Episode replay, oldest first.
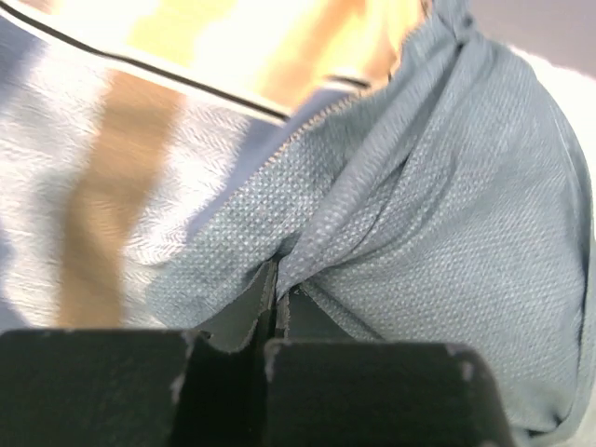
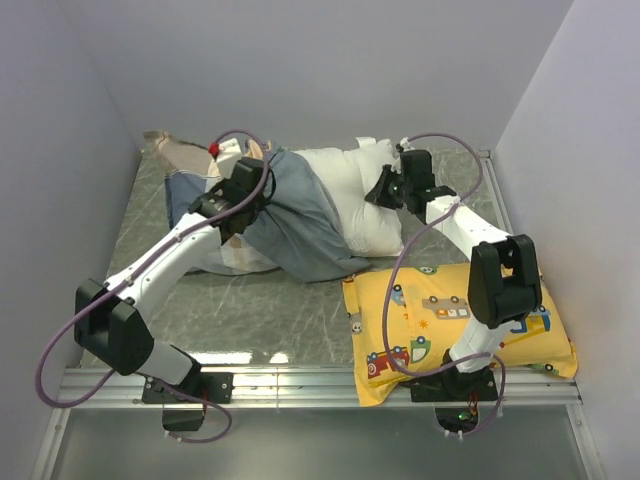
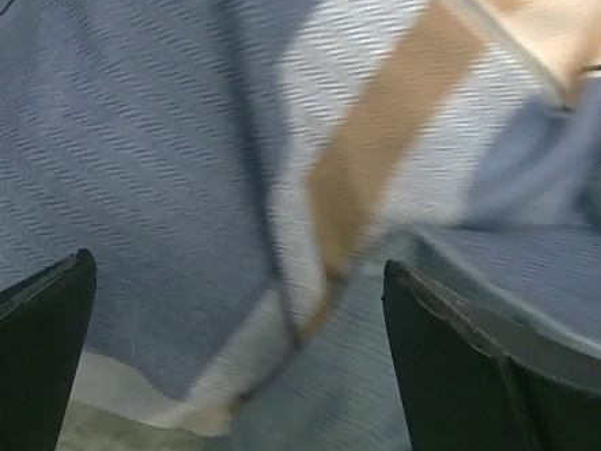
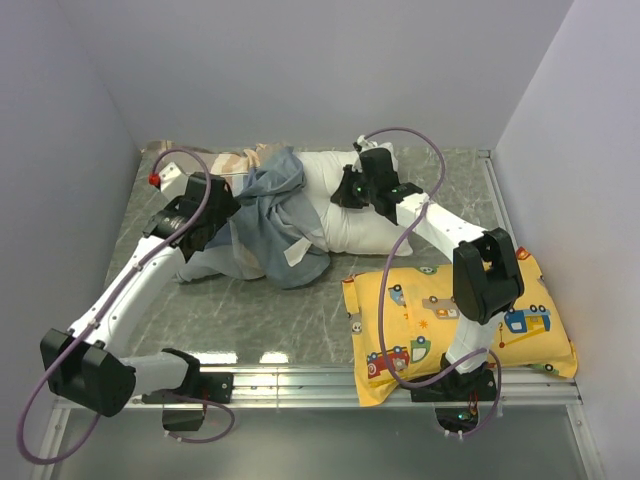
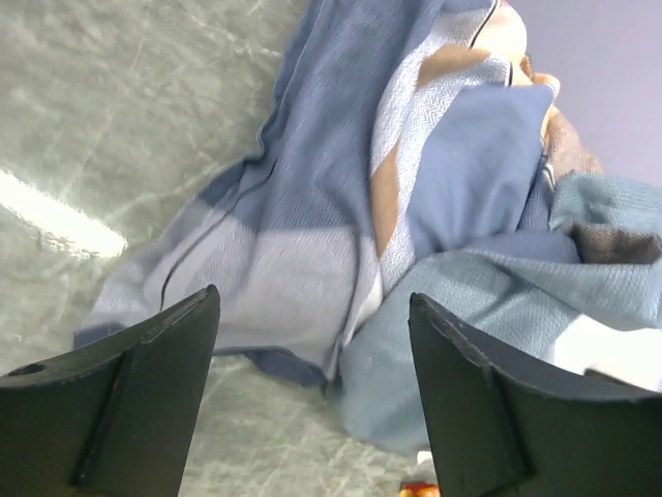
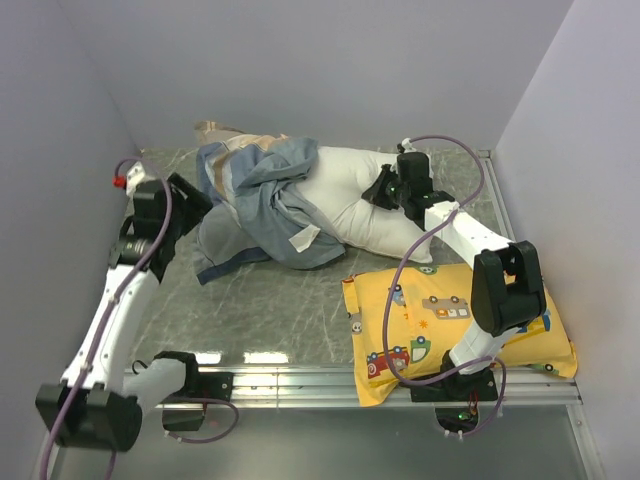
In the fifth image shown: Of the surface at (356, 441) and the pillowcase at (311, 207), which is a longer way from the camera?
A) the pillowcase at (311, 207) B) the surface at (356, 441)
B
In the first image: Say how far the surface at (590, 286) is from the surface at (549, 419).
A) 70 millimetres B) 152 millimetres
A
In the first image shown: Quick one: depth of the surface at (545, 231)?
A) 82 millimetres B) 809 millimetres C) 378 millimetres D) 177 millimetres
D
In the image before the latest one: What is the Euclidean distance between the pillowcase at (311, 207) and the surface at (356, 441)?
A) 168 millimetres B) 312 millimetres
B
